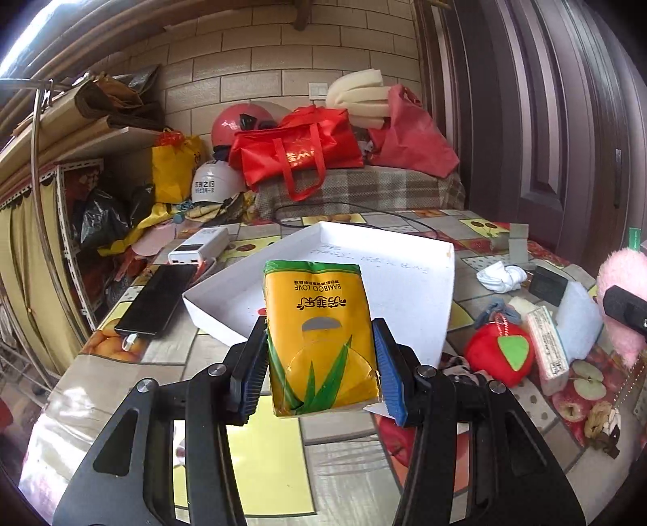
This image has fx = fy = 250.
Starting at the middle of the photo, does the path to the white sock seen at (x=502, y=275) head towards or away from the left border?
Answer: away from
If I tell a helper to swap the power bank with the white sock seen at (x=502, y=275), in which direction would they carry the power bank across the image, right or left?
Answer: right
After rotating the picture a whole turn, is the power bank on the left or right of the red plush apple?
Answer: left
If this photo were mirrored horizontally, would the red plush apple appear to the left or right of the yellow tissue pack?
Answer: left
To move the view from the yellow tissue pack over to the phone, should the camera pan right or left?
Answer: left
